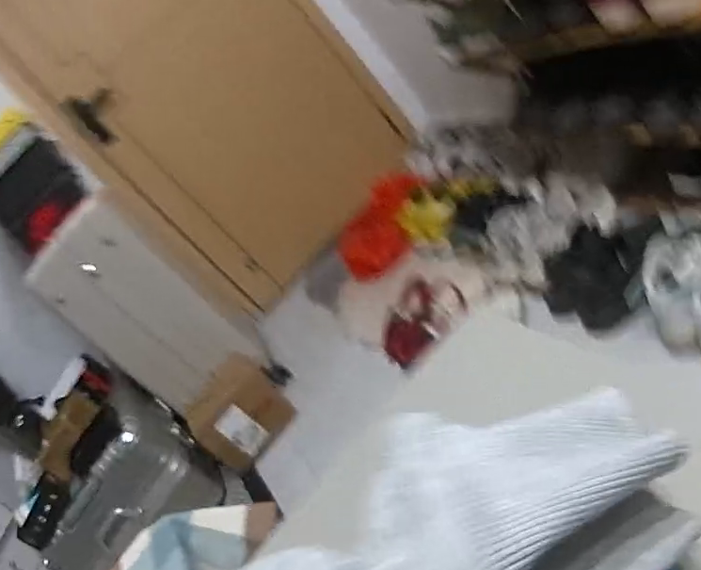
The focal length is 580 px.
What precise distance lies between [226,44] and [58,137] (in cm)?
58.8

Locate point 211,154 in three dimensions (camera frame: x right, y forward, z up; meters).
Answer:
(-0.458, 1.822, 0.429)

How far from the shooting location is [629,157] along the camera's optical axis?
1.115 m

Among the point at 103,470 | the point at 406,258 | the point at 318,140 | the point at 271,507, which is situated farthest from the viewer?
the point at 318,140

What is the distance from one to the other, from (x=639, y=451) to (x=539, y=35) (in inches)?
36.23

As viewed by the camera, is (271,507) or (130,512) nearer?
(271,507)

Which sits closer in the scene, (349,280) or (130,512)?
(130,512)

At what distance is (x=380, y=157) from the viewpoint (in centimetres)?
204.5

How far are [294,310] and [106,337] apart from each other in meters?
0.661

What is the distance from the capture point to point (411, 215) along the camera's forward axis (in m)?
1.469

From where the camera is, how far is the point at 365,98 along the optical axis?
77.35 inches

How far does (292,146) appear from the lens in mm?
1919

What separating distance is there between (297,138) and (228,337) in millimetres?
775

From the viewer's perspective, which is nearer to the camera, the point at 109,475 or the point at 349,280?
the point at 109,475

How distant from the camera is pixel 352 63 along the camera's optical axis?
191.9cm

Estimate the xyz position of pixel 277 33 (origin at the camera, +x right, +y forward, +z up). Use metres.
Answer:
(-0.274, 1.802, 0.840)

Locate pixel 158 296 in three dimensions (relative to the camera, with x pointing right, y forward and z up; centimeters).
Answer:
(-47.6, 138.4, -1.1)

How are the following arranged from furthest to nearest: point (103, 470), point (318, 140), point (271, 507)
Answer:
point (318, 140) → point (103, 470) → point (271, 507)

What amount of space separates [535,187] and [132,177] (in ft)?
3.966

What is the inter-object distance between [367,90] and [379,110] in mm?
87

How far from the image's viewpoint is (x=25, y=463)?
4.245 feet

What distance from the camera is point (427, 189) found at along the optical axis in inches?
59.88

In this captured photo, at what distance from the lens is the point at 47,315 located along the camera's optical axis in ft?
5.596
